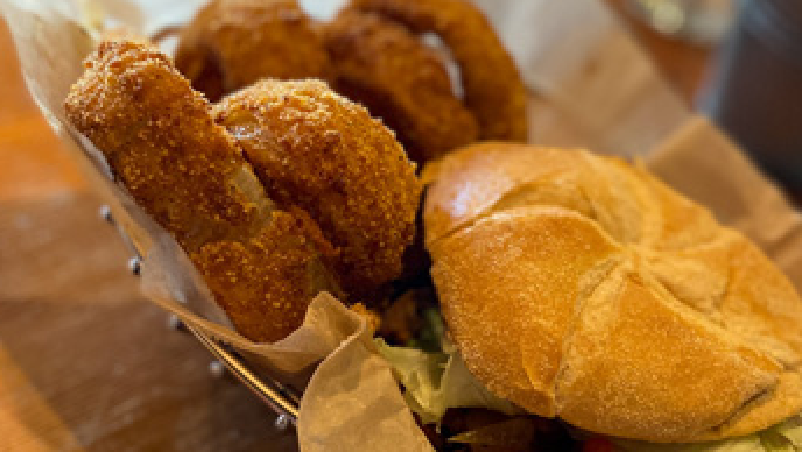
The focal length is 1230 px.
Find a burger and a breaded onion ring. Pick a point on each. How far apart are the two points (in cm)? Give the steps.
Burger: at (607, 343), depth ≈ 29.6 cm
Breaded onion ring: at (199, 187), depth ≈ 29.4 cm
Difference in the image plane ≈ 10.5 cm
Depth difference = 29.6 - 29.4 = 0.2 cm
Distance = √(difference in the image plane² + depth difference²) = √(10.5² + 0.2²) = 10.5 cm
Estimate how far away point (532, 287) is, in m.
0.302
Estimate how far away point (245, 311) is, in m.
0.299
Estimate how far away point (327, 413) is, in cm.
28.4
